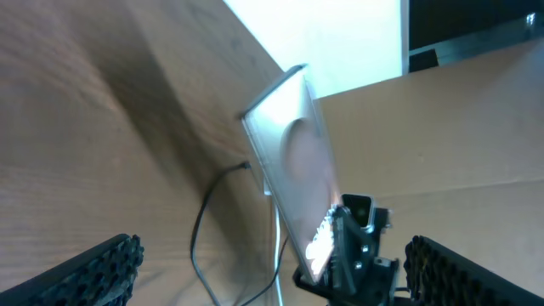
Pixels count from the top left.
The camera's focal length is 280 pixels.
- lateral move to align with the phone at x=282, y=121: right 6mm
- TCP to the phone along tool axis: 103mm
- Tool tip up/down in camera frame to the phone: up
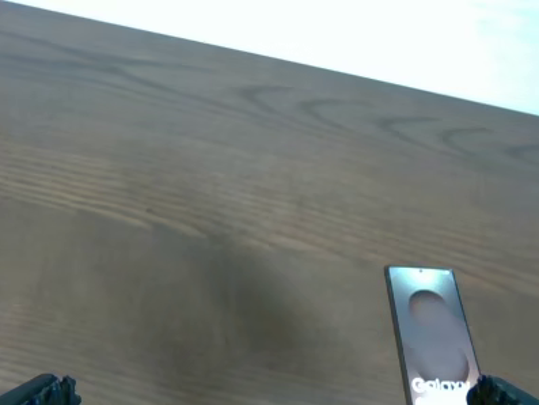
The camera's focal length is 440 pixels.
- lateral move to align with the phone: right 164mm
- TCP to the phone along tool axis: 291mm
